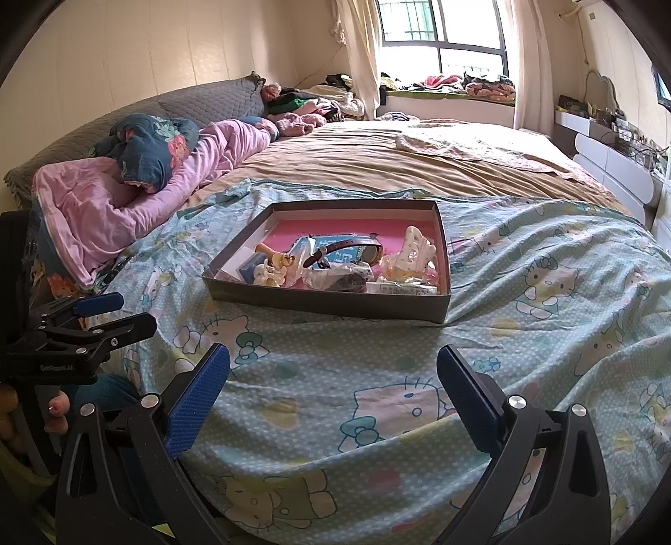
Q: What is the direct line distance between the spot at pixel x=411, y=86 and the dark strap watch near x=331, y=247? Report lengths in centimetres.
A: 298.3
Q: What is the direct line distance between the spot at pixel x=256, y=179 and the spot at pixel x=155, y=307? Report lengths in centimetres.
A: 60.1
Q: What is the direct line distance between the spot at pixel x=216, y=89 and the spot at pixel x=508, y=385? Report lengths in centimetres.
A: 225.4
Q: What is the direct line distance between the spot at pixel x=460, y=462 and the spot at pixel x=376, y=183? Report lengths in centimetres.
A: 58.0
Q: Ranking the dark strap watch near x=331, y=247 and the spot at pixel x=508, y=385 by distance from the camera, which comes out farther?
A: dark strap watch near x=331, y=247
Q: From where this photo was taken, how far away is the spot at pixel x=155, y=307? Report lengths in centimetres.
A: 32.6
